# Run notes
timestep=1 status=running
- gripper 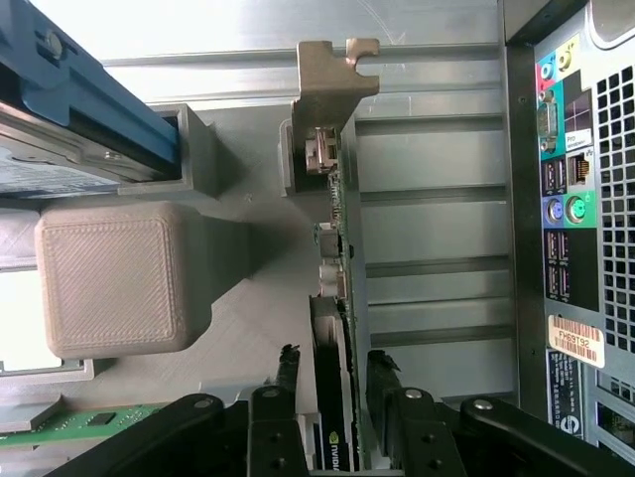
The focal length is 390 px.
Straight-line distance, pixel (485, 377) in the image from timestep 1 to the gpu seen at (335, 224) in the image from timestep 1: 0.148 meters.
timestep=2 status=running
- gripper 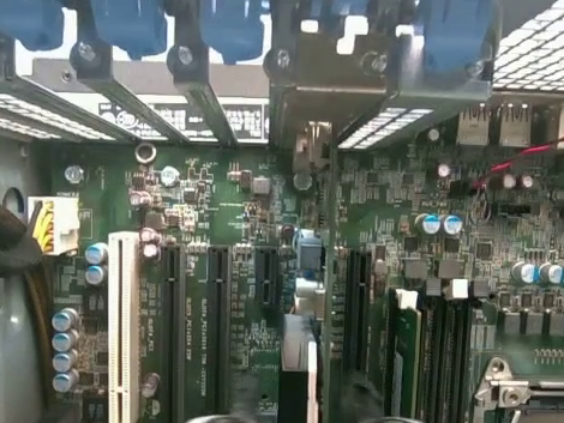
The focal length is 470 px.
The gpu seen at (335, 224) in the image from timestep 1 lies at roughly 0.139 meters from the camera.
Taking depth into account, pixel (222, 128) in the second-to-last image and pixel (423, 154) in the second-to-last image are 0.112 meters apart.
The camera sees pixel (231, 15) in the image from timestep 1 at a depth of 0.213 meters.
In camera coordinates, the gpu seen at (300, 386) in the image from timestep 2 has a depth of 0.137 meters.
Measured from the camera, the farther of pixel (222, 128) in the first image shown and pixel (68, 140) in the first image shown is pixel (222, 128) in the first image shown.
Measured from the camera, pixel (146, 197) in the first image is 0.202 meters away.
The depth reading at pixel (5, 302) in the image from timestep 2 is 0.184 meters.
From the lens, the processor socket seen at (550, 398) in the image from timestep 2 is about 0.214 meters away.
